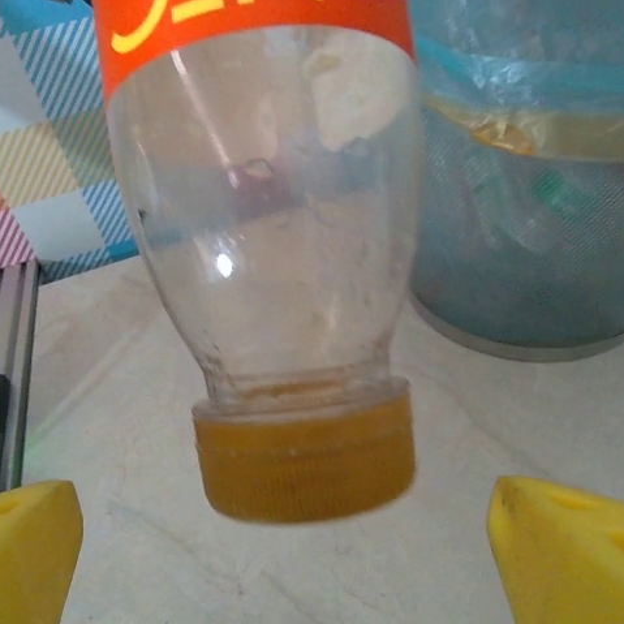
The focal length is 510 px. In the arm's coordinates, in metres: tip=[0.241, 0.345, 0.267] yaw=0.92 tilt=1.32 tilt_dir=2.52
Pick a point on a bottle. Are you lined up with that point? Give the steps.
Bottle: at (269, 233)
Where the gripper would land if lowered vertically: (283, 506)
Offset right in the picture ≈ 0.004 m
Offset up in the picture ≈ 0.017 m
Picture right, in the arm's axes = (cos(yaw), sin(yaw)) = (cos(0.92), sin(0.92)) = (0.606, 0.796)
Picture up, in the arm's axes = (-sin(yaw), cos(yaw)) = (-0.796, 0.606)
Move = offset right × picture right + offset up × picture up = 0.004 × (0.606, 0.796) + 0.017 × (-0.796, 0.606) = (-0.011, 0.013) m
Goal = tip + move = (0.241, 0.345) + (-0.011, 0.013) = (0.230, 0.358) m
Distance to move = √((-0.011)² + 0.013²) = 0.017 m
Lined up (within 0.02 m)? 0.017 < 0.02, so yes
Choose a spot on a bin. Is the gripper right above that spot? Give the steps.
Bin: at (555, 233)
Where the gripper would land if lowered vertically: (283, 506)
Offset right in the picture ≈ 0.167 m
Offset up in the picture ≈ 0.238 m
Picture right, in the arm's axes = (cos(yaw), sin(yaw)) = (cos(0.92), sin(0.92)) = (0.606, 0.796)
Picture up, in the arm's axes = (-sin(yaw), cos(yaw)) = (-0.796, 0.606)
Move = offset right × picture right + offset up × picture up = 0.167 × (0.606, 0.796) + 0.238 × (-0.796, 0.606) = (-0.088, 0.277) m
Goal = tip + move = (0.241, 0.345) + (-0.088, 0.277) = (0.153, 0.622) m
Distance to move = √((-0.088)² + 0.277²) = 0.291 m
Lined up (within 0.02 m)? 0.291 ≥ 0.02, so no
